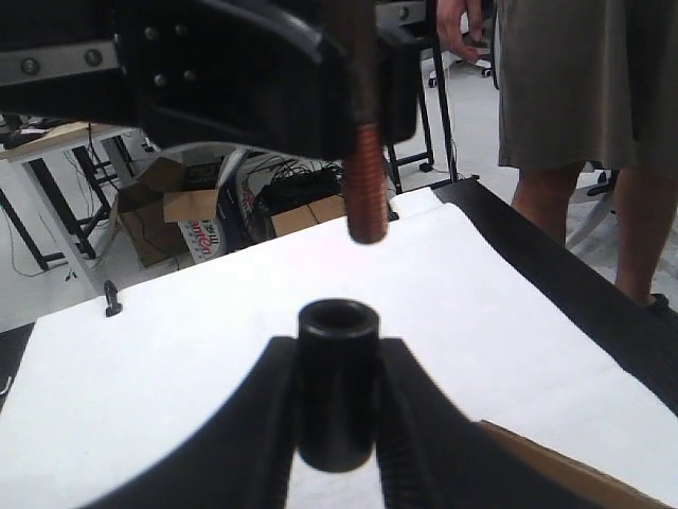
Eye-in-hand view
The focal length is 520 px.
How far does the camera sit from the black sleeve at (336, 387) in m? 0.103 m
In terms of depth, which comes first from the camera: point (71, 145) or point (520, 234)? Point (520, 234)
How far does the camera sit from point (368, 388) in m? 0.106 m
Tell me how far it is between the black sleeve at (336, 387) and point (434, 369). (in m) 0.417 m
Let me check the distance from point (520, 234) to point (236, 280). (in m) 0.375 m
